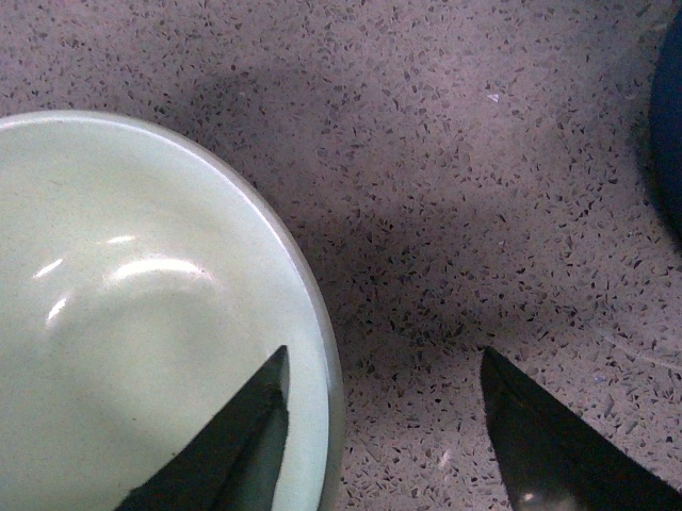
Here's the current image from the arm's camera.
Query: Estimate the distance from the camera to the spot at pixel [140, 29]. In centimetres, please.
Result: 14.8 cm
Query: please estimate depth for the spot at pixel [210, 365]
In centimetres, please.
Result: 13.3 cm
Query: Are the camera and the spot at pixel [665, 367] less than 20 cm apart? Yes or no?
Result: yes
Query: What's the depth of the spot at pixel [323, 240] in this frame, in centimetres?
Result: 13.6 cm
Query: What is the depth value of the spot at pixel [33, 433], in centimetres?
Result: 13.0 cm
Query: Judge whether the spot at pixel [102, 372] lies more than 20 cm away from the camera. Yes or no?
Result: no
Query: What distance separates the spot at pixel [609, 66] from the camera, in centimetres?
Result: 13.2 cm
